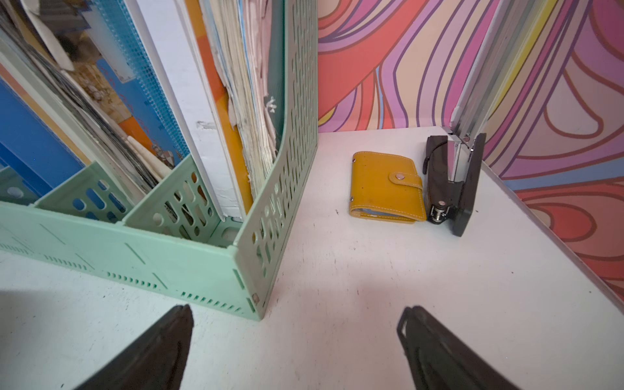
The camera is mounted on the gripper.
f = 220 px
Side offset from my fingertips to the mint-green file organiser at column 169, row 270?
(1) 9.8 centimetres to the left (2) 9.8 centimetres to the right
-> 1
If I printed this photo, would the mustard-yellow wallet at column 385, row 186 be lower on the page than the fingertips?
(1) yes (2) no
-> 2
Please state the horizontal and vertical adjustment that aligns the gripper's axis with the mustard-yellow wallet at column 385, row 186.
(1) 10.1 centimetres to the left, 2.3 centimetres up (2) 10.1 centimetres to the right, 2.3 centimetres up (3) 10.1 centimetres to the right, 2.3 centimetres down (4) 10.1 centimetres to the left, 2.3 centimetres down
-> 3
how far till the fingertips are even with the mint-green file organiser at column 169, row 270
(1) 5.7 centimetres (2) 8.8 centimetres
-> 1
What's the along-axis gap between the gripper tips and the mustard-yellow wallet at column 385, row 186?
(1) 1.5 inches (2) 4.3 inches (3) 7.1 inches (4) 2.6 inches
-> 3
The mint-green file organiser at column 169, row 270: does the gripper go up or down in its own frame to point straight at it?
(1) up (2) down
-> 2
